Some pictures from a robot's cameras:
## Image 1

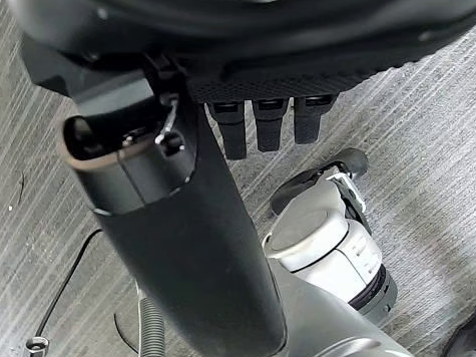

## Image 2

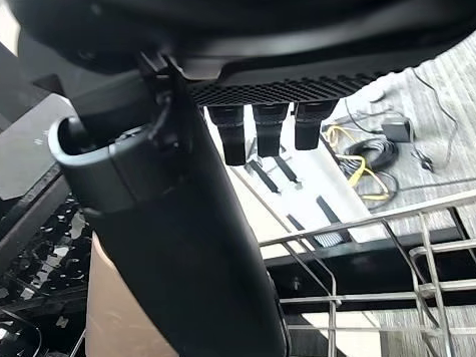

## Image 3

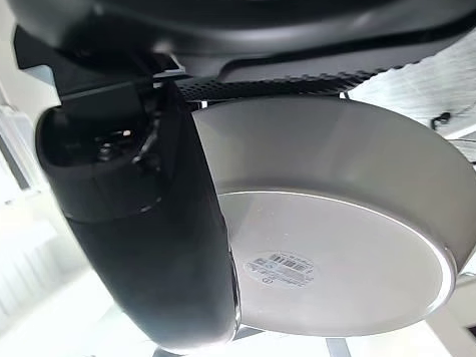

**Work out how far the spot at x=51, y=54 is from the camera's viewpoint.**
About 2.1 inches from the camera.

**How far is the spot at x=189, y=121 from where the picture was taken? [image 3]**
About 2.5 inches.

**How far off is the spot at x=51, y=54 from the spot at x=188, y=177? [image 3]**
I get 1.3 inches.

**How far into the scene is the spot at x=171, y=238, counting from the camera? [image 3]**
Depth: 2.4 inches.

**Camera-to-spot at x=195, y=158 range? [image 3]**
2.5 inches or so.

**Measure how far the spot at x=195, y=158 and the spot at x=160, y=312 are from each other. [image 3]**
Looks like 1.6 inches.

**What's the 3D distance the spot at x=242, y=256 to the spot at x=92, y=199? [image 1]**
My estimate is 1.6 inches.

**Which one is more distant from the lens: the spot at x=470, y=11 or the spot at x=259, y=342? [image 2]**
Farther: the spot at x=259, y=342

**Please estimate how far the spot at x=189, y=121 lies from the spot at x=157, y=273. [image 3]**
About 1.3 inches, straight-line.

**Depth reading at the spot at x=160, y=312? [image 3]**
Its depth is about 2.9 inches.

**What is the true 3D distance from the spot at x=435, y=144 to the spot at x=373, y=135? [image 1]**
Best guess: 4.2 inches.

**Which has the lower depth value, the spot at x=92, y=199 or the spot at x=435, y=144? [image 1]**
The spot at x=92, y=199 is closer to the camera.

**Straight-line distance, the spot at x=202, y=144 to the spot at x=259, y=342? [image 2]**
~2.0 inches

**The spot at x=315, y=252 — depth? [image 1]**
About 10.6 inches from the camera.

